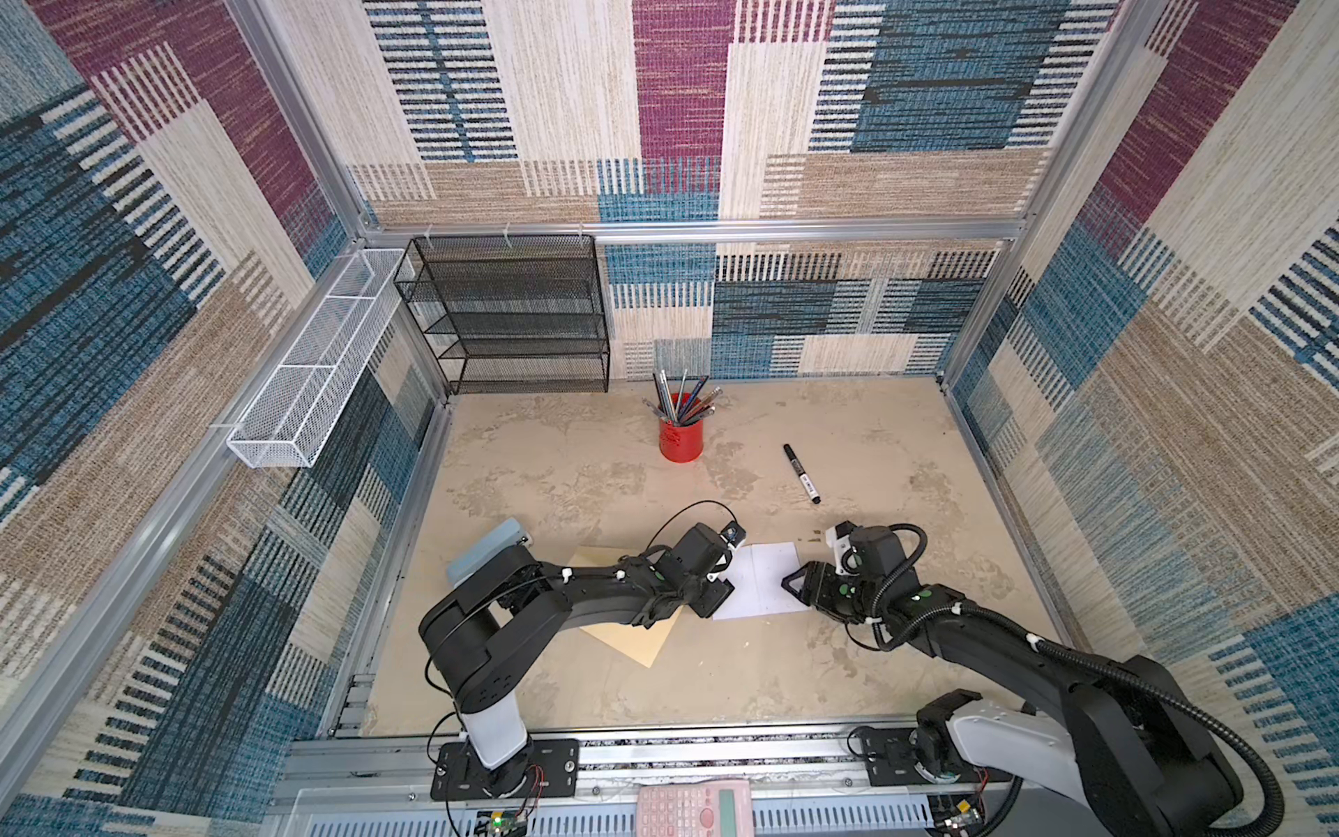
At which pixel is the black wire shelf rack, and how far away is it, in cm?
(497, 313), 110.5 cm
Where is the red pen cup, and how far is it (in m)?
(680, 441), 1.036 m
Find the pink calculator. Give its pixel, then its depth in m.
(689, 809), 0.707 m
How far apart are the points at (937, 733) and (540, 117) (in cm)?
102.6
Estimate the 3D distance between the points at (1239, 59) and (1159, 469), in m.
0.492
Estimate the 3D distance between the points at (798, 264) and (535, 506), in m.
0.703
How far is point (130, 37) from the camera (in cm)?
55.7
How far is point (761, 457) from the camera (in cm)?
110.0
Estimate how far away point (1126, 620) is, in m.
0.786
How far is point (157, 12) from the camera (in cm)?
58.7
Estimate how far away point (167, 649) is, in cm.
58.7
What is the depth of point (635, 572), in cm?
65.6
